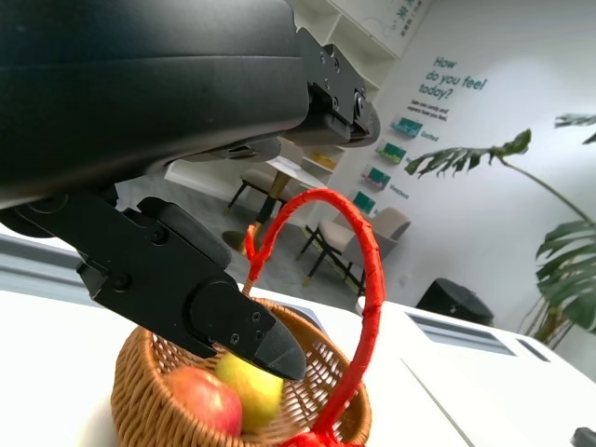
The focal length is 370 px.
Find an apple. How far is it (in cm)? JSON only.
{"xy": [206, 396], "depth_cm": 22.4}
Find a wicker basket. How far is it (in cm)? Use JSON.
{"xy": [147, 414], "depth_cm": 19.9}
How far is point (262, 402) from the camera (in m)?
0.274
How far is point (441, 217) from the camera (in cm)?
294.8
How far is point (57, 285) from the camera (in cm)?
37.0
